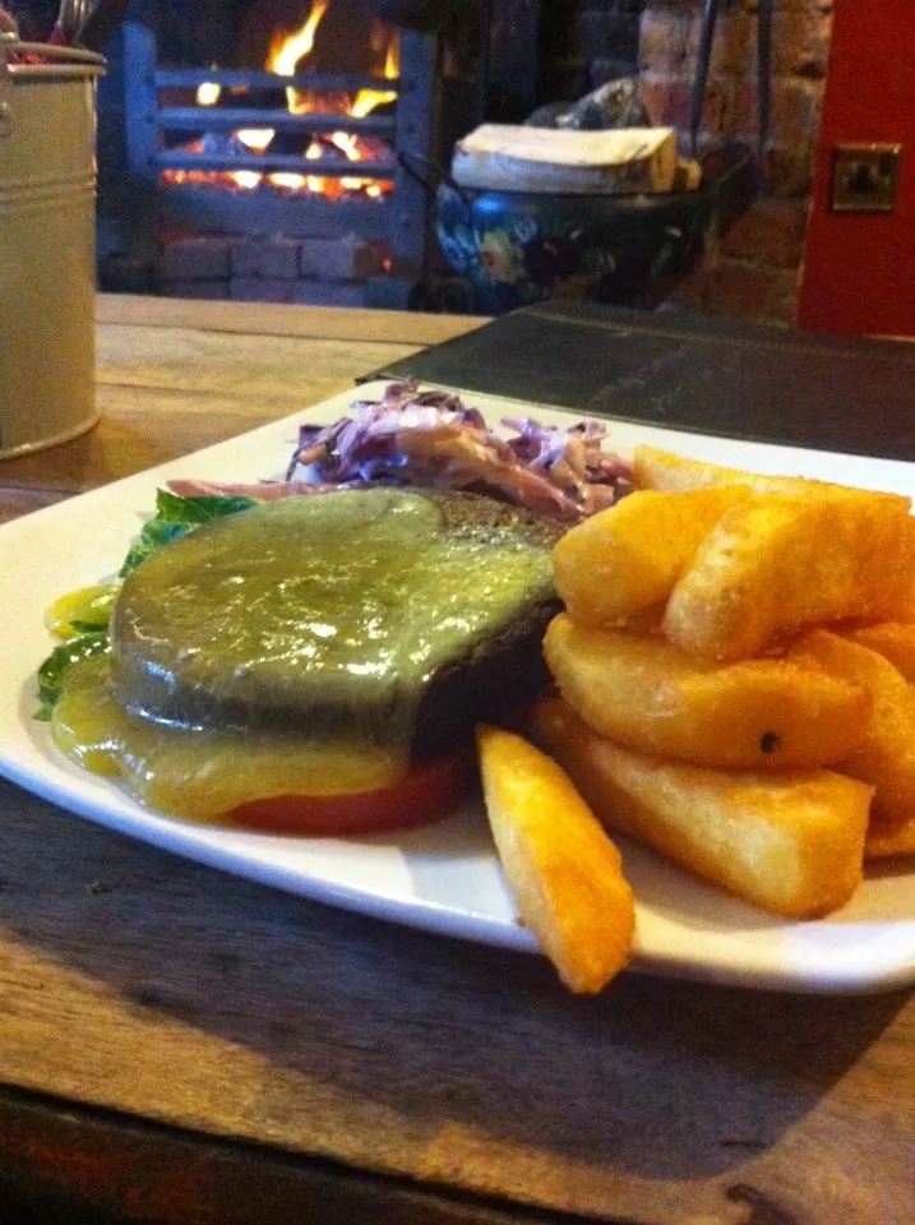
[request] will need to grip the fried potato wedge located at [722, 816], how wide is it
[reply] 22mm
